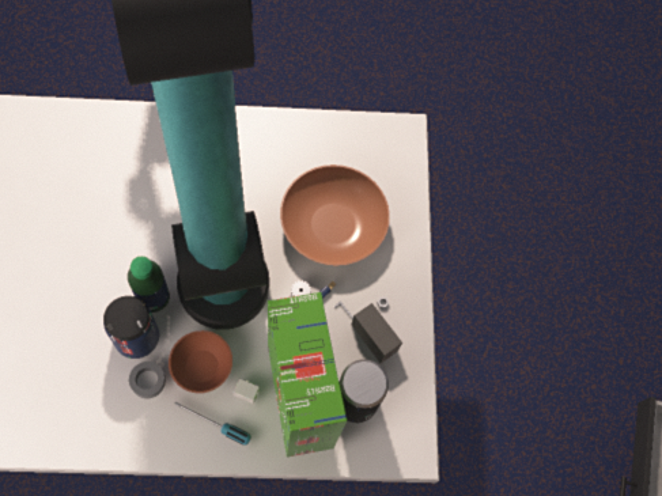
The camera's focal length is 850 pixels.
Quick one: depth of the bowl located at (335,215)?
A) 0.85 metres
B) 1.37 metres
B

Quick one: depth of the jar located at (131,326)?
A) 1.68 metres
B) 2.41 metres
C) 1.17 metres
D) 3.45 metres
C

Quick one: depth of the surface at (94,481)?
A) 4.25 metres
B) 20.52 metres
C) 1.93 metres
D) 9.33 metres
C

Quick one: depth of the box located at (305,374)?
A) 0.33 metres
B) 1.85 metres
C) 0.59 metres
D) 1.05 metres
D

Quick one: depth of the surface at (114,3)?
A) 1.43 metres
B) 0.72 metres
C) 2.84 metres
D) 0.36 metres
B

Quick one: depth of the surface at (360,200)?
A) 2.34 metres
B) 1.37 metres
B

